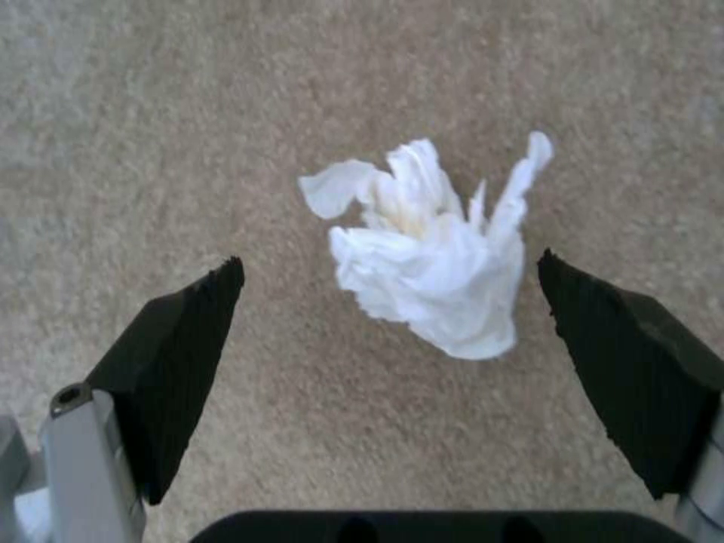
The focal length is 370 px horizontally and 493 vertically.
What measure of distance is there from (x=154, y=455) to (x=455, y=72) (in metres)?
0.14

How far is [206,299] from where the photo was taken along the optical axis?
0.10 metres

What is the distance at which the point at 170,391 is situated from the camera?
3.17 inches

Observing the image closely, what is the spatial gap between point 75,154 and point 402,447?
0.20 m

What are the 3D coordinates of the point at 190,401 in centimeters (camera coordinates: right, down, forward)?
(-4.2, 2.4, 8.9)

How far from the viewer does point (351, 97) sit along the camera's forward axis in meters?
0.16

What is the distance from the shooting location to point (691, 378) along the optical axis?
0.223 feet

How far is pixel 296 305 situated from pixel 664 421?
130 mm

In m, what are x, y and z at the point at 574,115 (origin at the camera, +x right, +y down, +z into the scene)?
(0.081, -0.045, 0.140)

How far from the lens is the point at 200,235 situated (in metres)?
0.18

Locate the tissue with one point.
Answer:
(433, 256)

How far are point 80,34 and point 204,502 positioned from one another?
0.20 m

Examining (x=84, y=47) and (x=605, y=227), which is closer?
(x=605, y=227)

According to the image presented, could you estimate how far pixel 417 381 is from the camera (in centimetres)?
15.5

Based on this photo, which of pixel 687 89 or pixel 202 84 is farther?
pixel 202 84

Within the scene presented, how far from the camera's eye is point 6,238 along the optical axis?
20.6 centimetres

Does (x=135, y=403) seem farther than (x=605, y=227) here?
No

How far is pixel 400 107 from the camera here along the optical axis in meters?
0.15
